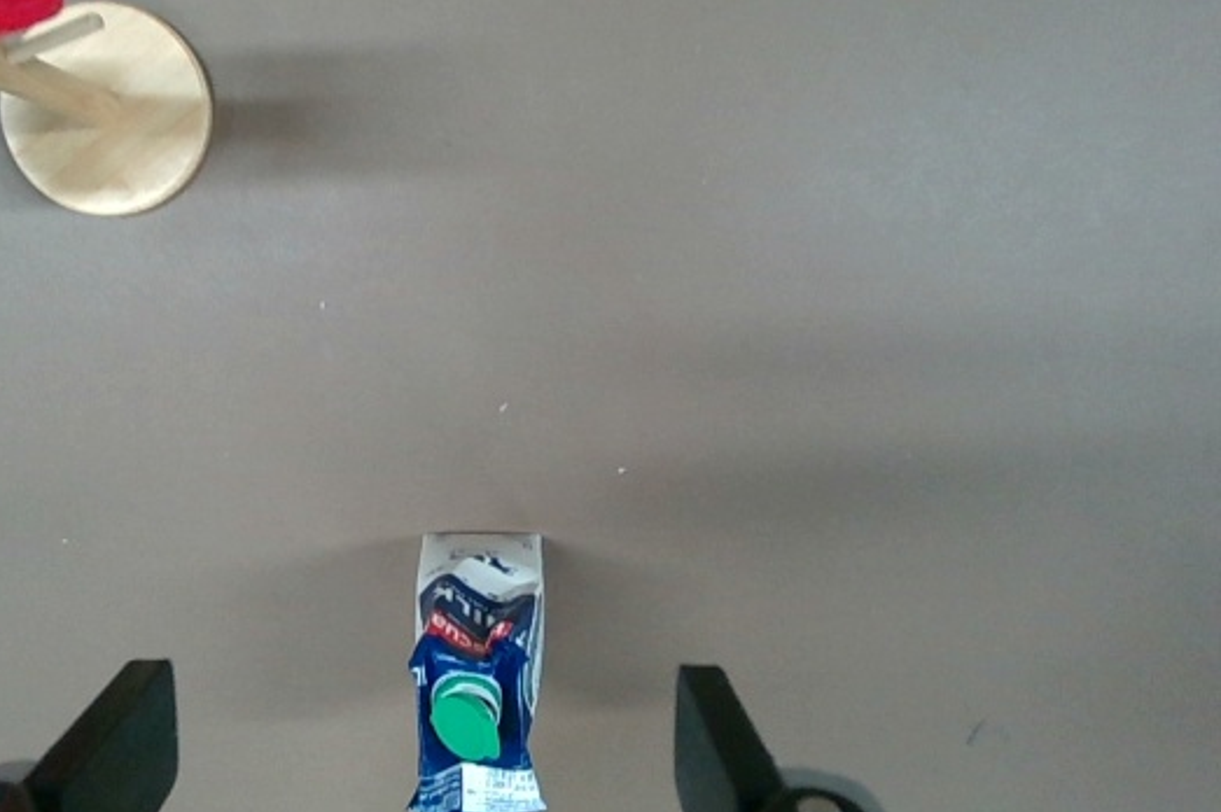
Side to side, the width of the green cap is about 1.2 inches.
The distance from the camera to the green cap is 15.3 inches.
